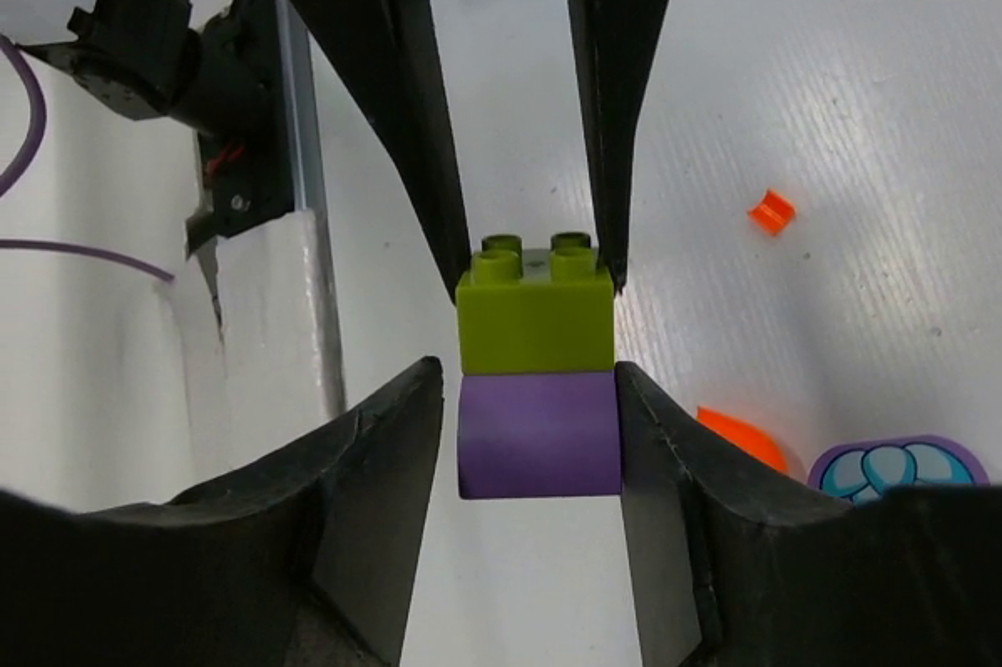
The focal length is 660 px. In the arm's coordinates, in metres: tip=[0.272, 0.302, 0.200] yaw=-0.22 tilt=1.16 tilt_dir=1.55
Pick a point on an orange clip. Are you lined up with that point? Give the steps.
Orange clip: pixel (775, 211)
Spot straight below the gripper: (525, 374)
Error right in the picture ≈ 0.039 m
Error up in the picture ≈ 0.096 m
Picture right, in the arm's axes = (cos(yaw), sin(yaw)) = (cos(-0.22), sin(-0.22)) = (0.976, -0.218)
Picture up, in the arm's axes = (-sin(yaw), cos(yaw)) = (0.218, 0.976)
Move = error right × picture right + error up × picture up = 0.039 × (0.976, -0.218) + 0.096 × (0.218, 0.976) = (0.059, 0.085) m
Target = tip + move = (0.272, 0.302) + (0.059, 0.085) = (0.331, 0.387) m
Distance to move = √(0.059² + 0.085²) = 0.103 m
Lined up (within 0.02 m)? 0.103 ≥ 0.02, so no
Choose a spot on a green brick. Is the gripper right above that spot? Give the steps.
Green brick: pixel (532, 305)
Spot straight below the gripper: (525, 374)
Error right in the picture ≈ 0.011 m
Error up in the picture ≈ 0.011 m
Picture right, in the arm's axes = (cos(yaw), sin(yaw)) = (cos(-0.22), sin(-0.22)) = (0.976, -0.218)
Picture up, in the arm's axes = (-sin(yaw), cos(yaw)) = (0.218, 0.976)
Move = error right × picture right + error up × picture up = 0.011 × (0.976, -0.218) + 0.011 × (0.218, 0.976) = (0.013, 0.008) m
Target = tip + move = (0.272, 0.302) + (0.013, 0.008) = (0.285, 0.310) m
Distance to move = √(0.013² + 0.008²) = 0.015 m
Lined up (within 0.02 m)? 0.015 < 0.02, so yes
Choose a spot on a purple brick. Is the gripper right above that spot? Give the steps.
Purple brick: pixel (537, 433)
Spot straight below the gripper: (525, 374)
Error right in the picture ≈ 0.011 m
Error up in the picture ≈ -0.014 m
Picture right, in the arm's axes = (cos(yaw), sin(yaw)) = (cos(-0.22), sin(-0.22)) = (0.976, -0.218)
Picture up, in the arm's axes = (-sin(yaw), cos(yaw)) = (0.218, 0.976)
Move = error right × picture right + error up × picture up = 0.011 × (0.976, -0.218) + (-0.014) × (0.218, 0.976) = (0.008, -0.016) m
Target = tip + move = (0.272, 0.302) + (0.008, -0.016) = (0.280, 0.286) m
Distance to move = √(0.008² + (-0.016)²) = 0.018 m
Lined up (within 0.02 m)? 0.018 < 0.02, so yes
